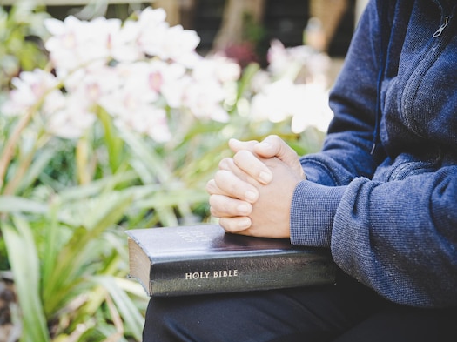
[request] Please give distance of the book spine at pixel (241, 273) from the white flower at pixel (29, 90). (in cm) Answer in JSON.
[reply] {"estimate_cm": 66.5}
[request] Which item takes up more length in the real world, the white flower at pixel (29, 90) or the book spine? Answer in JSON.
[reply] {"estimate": "book spine"}
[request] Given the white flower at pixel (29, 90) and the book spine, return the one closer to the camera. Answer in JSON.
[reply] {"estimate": "book spine"}
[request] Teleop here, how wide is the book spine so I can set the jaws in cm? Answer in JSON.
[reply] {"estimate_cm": 3.3}
